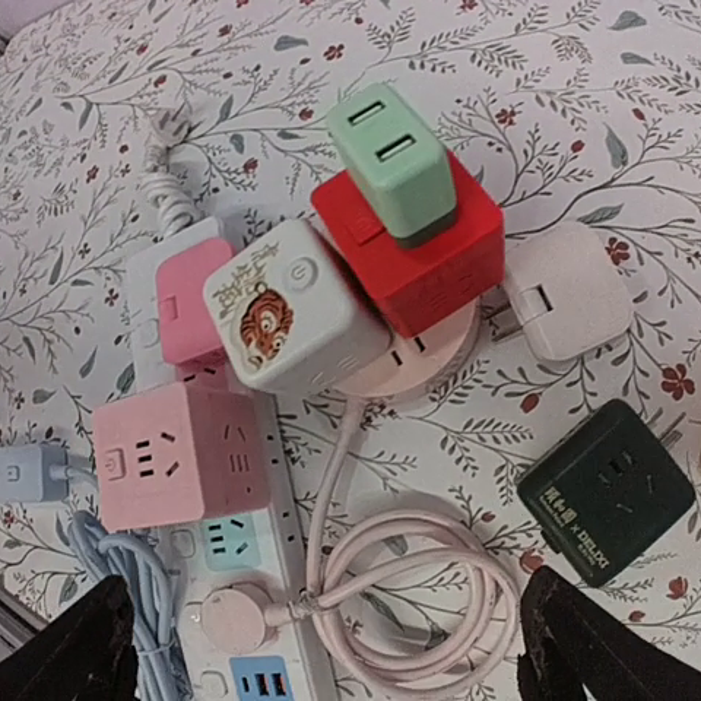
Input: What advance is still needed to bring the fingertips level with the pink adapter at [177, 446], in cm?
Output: Around 10.1 cm to go.
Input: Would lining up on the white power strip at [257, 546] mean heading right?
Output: nope
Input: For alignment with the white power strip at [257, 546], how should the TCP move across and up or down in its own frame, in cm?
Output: It's 3.2 cm left and 10.4 cm down.
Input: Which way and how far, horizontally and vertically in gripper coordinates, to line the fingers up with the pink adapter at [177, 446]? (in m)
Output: It's 0.060 m left and 0.032 m down in the gripper's frame.
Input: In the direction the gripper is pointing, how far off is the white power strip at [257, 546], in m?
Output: About 0.112 m along the axis.
